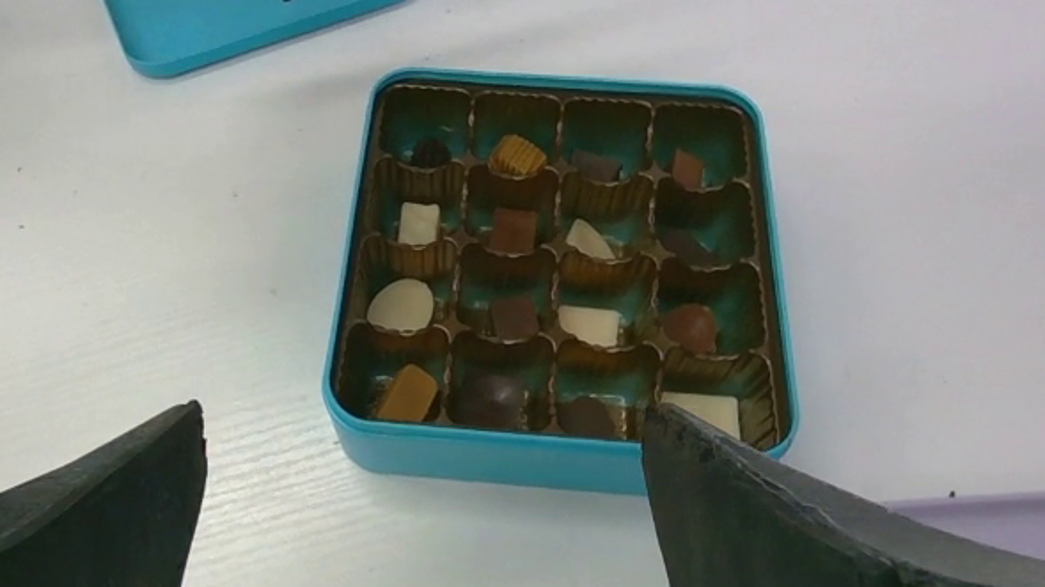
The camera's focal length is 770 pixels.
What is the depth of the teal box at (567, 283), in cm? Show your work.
Physical size ≈ 18.3 cm
Edges: (343, 270), (783, 297)
Size in the image = √((783 − 343)² + (297 − 270)²) = 441 px
Depth = focal length × physical size / size in the image = 770 × 18.3 / 441 = 32.0 cm
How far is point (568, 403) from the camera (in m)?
0.332
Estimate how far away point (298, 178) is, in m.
0.410
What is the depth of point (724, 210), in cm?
35.6
